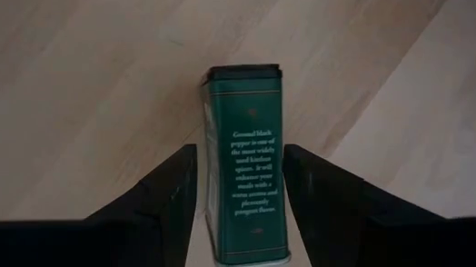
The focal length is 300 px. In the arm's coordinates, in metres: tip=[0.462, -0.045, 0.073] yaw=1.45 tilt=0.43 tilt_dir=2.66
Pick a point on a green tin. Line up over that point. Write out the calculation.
Green tin: at (246, 168)
Spot straight below the gripper: (239, 156)
Error right in the image: about 0.003 m
Error up in the image: about -0.005 m
Image right, in the arm's axes = (cos(yaw), sin(yaw)) = (cos(1.45), sin(1.45)) = (0.121, 0.993)
Image up, in the arm's axes = (-sin(yaw), cos(yaw)) = (-0.993, 0.121)
Move = error right * image right + error up * image up = 0.003 * (0.121, 0.993) + (-0.005) * (-0.993, 0.121) = (0.005, 0.002) m
Goal = tip + move = (0.462, -0.045) + (0.005, 0.002) = (0.467, -0.043) m
Length of the move = sqrt(0.005^2 + 0.002^2) = 0.005 m
Lined up already (within 0.02 m)? 0.005 < 0.02, so yes
